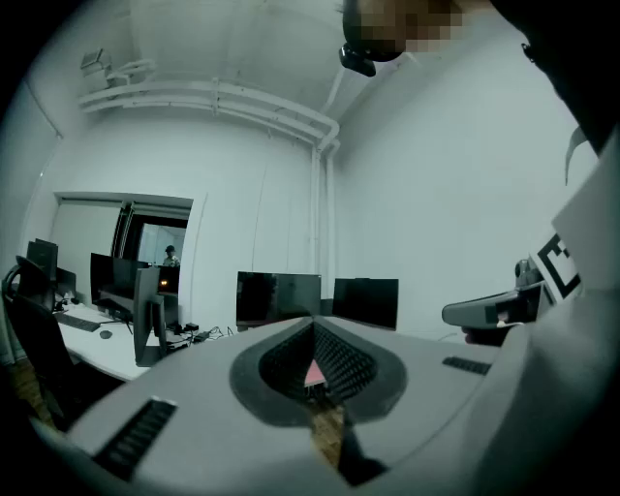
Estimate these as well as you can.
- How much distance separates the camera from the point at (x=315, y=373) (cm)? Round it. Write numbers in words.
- Fifty-four centimetres
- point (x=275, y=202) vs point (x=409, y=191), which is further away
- Point (x=275, y=202)
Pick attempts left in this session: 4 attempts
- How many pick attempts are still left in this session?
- There are 4 attempts left in this session.
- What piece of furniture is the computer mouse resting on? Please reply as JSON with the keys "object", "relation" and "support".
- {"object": "computer mouse", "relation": "on", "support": "white desk"}
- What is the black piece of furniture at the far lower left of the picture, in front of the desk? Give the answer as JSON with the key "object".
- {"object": "office chair"}
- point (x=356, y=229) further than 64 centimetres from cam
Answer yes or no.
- Yes
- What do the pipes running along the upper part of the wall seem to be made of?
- Painted metal or plastic
